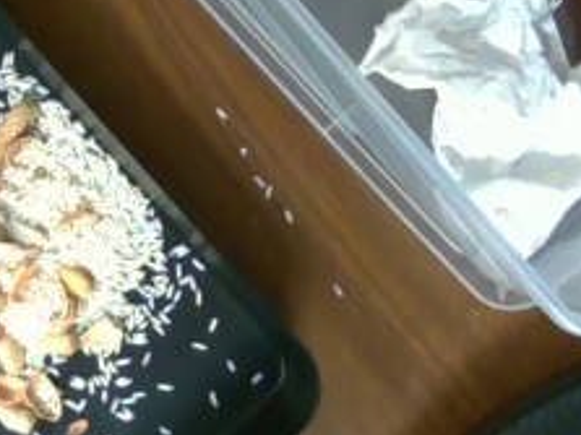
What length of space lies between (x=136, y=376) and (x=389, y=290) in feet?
0.391

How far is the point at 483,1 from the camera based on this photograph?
1.227 ft

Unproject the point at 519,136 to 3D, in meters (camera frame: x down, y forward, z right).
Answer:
(-0.034, 0.373, 0.095)

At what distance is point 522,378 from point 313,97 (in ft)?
0.517

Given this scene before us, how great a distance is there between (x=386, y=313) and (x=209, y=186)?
0.098 metres

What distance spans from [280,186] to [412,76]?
0.073 metres

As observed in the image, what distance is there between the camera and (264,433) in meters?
0.369

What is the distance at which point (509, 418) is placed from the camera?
39.0 cm

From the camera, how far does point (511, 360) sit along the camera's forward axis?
39.5 cm

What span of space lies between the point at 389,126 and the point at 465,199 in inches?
1.36

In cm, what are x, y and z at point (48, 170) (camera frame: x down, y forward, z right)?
(-2.0, 35.8, -10.5)

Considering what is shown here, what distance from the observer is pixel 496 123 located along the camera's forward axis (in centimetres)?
37.1

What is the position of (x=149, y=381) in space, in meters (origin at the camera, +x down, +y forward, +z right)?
(0.073, 0.368, -0.063)

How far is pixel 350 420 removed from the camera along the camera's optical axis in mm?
386

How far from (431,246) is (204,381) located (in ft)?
0.385

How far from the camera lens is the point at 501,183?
0.373m

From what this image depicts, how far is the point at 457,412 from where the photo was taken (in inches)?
15.42

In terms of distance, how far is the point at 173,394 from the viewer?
37.0 cm
